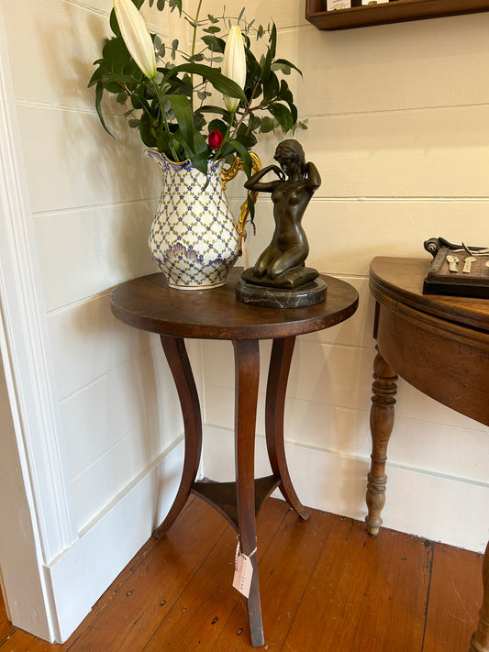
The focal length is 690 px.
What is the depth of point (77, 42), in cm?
121.9
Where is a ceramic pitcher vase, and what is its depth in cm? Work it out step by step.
Pixel: (192, 226)
Endpoints: (184, 162), (201, 289)
Span in pixels = sqrt((201 - 184)^2 + (289 - 162)^2) = 128 px
Real span: about 23.2 cm
Distance = focal length * real span / span in pixels = 690 * 23.2 / 128 = 125.1 cm
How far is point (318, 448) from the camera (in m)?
1.62
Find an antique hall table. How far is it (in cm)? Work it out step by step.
Pixel: (245, 340)
Endpoints: (231, 271), (261, 643)
Span in pixels = sqrt((261 - 231)^2 + (643 - 271)^2) = 373 px
Real span: about 67.4 cm
Distance = focal length * real span / span in pixels = 690 * 67.4 / 373 = 124.7 cm
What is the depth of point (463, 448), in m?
1.47
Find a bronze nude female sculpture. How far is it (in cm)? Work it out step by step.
Pixel: (286, 217)
Endpoints: (281, 285), (292, 140)
Span in pixels = sqrt((292 - 281)^2 + (285 - 140)^2) = 145 px
Real span: about 25.7 cm
Distance = focal length * real span / span in pixels = 690 * 25.7 / 145 = 122.3 cm
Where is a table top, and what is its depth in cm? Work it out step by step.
Pixel: (224, 310)
Endpoints: (110, 304), (352, 314)
Span in pixels = sqrt((352 - 110)^2 + (314 - 304)^2) = 242 px
Real span: about 40.8 cm
Distance = focal length * real span / span in pixels = 690 * 40.8 / 242 = 116.3 cm
